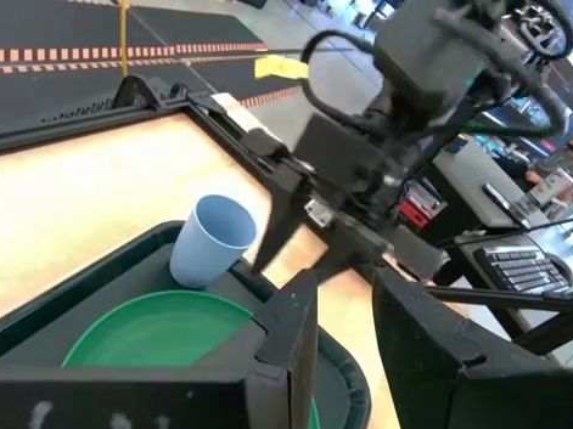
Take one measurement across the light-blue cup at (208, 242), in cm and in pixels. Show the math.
True span ≈ 6.7 cm
Edge pixels: (183, 226), (235, 260)
Apparent span = √((235 - 183)² + (260 - 226)²) = 62 px
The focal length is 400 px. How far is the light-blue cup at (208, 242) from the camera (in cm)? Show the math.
Depth = focal length · true span / apparent span = 400 · 6.7 / 62 = 43.2 cm
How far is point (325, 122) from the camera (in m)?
0.243
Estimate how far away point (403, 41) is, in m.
0.223
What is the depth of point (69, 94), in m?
1.726
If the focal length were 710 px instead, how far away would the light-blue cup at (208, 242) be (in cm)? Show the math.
Depth = focal length · true span / apparent span = 710 · 6.7 / 62 = 76.7 cm
